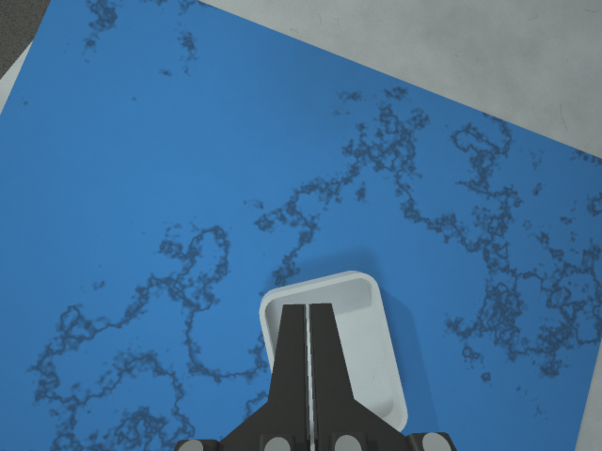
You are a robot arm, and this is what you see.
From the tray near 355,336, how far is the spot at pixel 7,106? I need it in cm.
23.9
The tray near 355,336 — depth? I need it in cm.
18.0
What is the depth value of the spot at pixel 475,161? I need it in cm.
19.7
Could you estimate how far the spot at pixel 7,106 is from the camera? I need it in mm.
171
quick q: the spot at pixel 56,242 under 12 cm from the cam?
Nope
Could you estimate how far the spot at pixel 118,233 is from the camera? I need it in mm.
173
